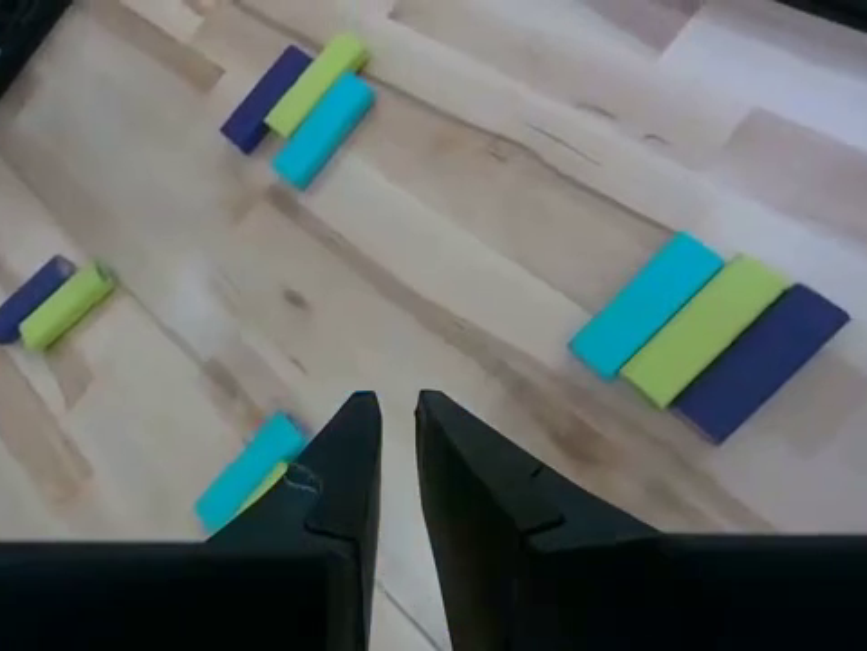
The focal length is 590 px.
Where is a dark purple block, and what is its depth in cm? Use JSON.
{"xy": [244, 129], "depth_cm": 38.7}
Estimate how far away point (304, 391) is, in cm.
34.2
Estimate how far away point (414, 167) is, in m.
0.350
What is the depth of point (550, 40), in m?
0.338
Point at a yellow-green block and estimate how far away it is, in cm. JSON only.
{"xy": [746, 286], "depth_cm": 25.9}
